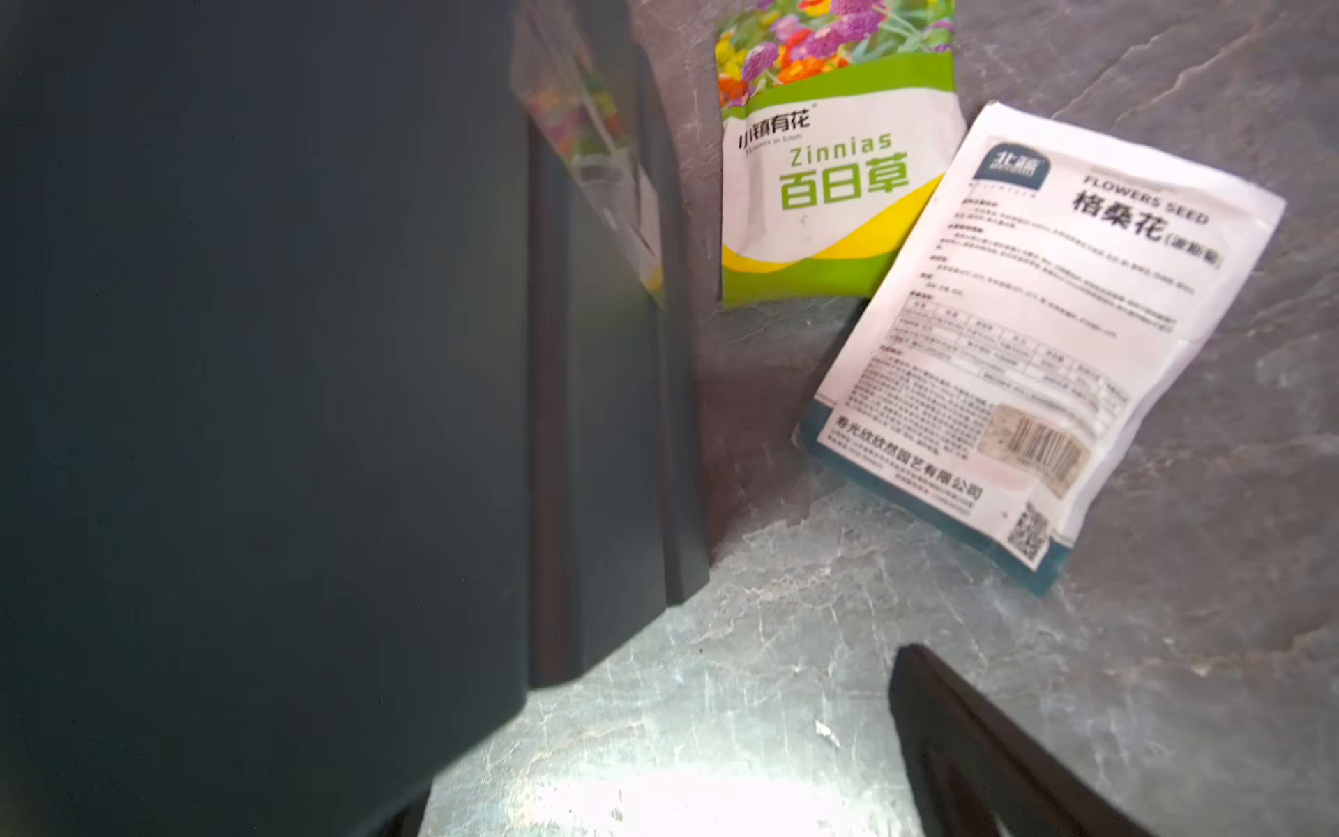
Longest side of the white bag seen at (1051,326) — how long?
17.0 cm
